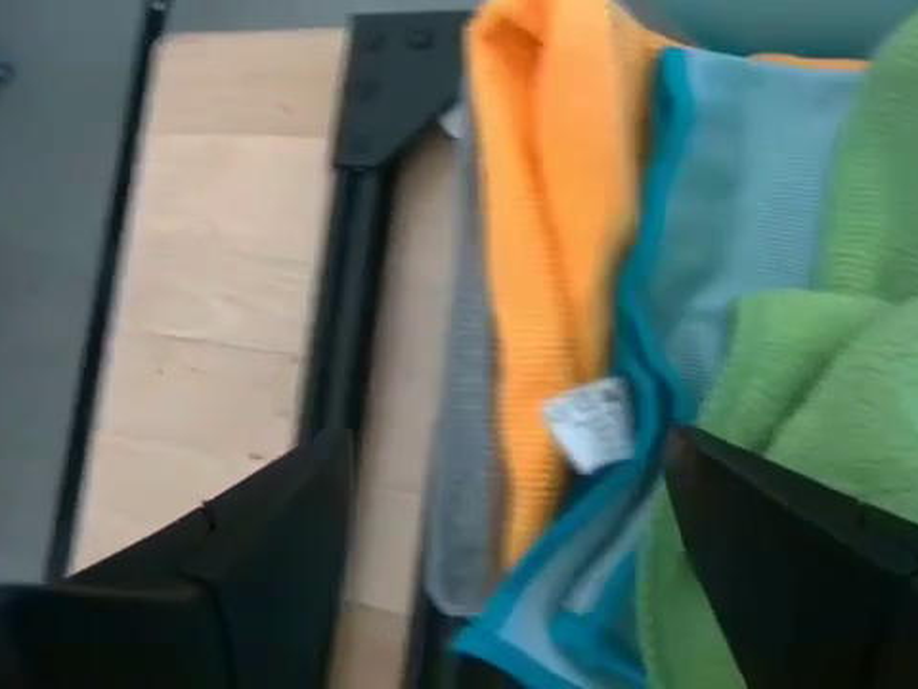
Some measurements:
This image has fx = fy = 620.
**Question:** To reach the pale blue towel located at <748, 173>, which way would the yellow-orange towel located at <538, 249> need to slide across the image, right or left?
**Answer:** Right

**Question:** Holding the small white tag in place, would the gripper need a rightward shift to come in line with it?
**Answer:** Yep

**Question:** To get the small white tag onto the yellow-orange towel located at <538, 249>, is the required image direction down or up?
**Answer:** Up

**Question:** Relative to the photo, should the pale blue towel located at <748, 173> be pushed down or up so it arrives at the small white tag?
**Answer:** Down

